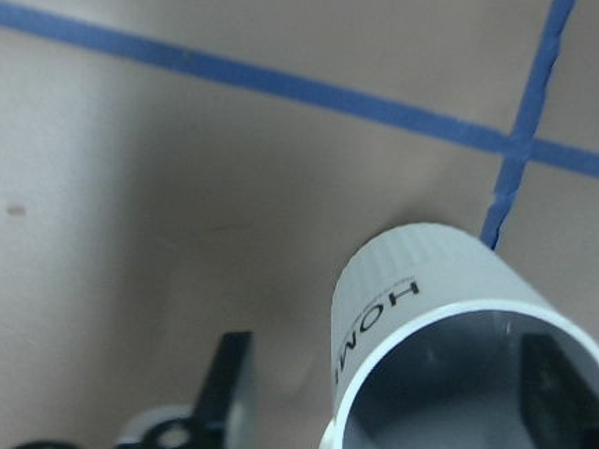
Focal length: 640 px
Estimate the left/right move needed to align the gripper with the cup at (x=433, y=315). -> Right by 1.4 cm
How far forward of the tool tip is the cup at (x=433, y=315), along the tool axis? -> 1.4 cm
